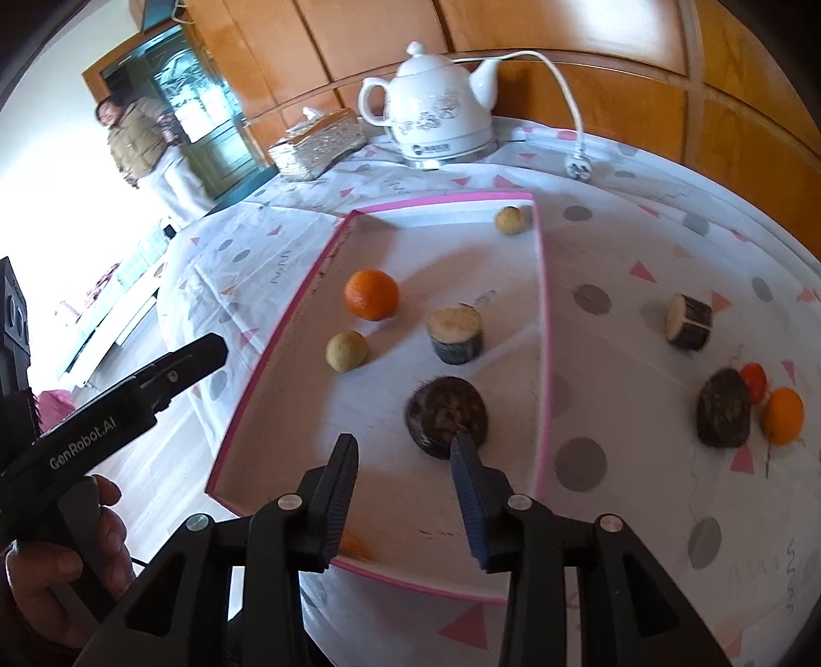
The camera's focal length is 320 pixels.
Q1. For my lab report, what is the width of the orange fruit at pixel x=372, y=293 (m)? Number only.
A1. 0.039

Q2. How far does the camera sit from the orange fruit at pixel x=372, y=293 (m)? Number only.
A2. 0.212

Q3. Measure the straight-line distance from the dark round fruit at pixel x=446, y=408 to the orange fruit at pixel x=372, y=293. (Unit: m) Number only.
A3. 0.099

